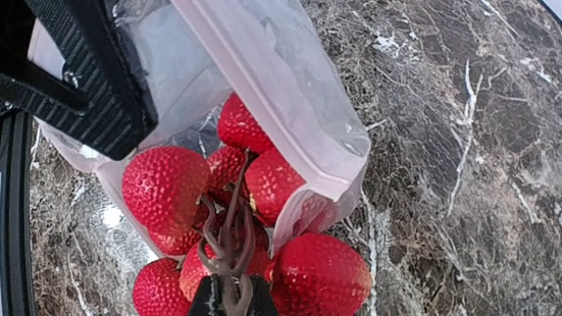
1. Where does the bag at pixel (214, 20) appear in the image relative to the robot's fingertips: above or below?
The bag at pixel (214, 20) appears above the robot's fingertips in the image.
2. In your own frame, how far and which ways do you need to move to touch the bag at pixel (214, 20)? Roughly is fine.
Estimate: 0cm to the left, 7cm up and 1cm forward.
